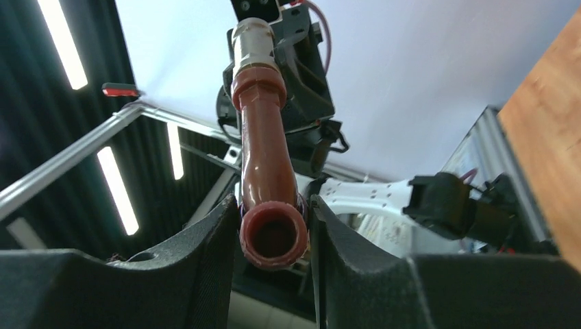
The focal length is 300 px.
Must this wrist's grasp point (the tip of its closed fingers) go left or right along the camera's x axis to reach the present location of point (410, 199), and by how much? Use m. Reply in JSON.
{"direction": "right", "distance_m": 0.193}

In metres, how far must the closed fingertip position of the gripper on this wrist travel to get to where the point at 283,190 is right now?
0.029

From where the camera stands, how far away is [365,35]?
24.35 inches

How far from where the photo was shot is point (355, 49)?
0.641 metres

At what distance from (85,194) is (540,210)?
3170 millimetres

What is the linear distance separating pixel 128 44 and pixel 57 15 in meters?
1.304

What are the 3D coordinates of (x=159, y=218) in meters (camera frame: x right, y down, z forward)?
(-1.620, 0.713, 3.719)

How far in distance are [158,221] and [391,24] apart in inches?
148.91

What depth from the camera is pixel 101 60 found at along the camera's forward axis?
7.213 ft

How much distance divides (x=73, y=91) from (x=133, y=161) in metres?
0.984

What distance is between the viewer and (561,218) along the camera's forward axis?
0.362 meters

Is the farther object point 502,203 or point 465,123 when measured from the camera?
point 465,123

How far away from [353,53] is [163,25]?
1.566 feet

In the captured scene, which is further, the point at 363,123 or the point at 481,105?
the point at 363,123

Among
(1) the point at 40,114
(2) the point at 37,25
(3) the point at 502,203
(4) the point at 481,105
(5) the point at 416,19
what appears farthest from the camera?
(1) the point at 40,114

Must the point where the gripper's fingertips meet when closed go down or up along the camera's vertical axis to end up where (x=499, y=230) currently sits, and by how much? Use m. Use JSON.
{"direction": "down", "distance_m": 0.078}

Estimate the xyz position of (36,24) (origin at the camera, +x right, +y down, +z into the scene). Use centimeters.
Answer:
(-148.1, -81.6, 172.3)

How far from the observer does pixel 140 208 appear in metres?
3.304

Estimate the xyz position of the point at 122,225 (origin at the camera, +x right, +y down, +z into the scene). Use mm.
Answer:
(-1810, 693, 3213)

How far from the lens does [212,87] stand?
2.670ft

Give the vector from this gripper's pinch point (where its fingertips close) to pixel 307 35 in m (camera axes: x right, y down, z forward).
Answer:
(0.020, -0.115, 0.071)

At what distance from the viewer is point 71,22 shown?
189.4cm

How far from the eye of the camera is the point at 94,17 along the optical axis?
2021 millimetres

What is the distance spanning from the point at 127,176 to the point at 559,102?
10.559ft

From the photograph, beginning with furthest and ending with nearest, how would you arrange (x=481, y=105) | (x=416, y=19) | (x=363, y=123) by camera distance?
(x=363, y=123) → (x=481, y=105) → (x=416, y=19)

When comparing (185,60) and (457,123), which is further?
(185,60)

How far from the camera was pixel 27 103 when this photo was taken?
6.044 ft
